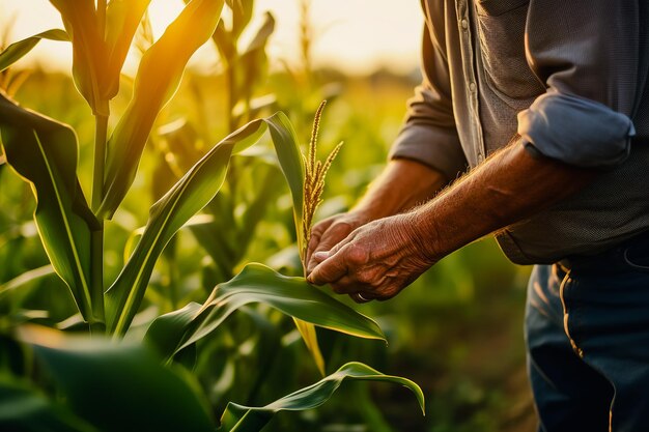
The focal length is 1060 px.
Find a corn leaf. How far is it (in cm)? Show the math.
Position in the image: (298, 197)
Edges: (283, 116), (322, 373)
Size in pixels = √((322 − 283)² + (373 − 116)²) = 260 px
Actual size ≈ 33.0 cm
Distance = focal length × actual size ÷ size in pixels = 1060 × 33.0 ÷ 260 = 134.5 cm
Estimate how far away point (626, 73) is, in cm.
121.0
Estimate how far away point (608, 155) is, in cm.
119.6
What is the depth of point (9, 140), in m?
1.237
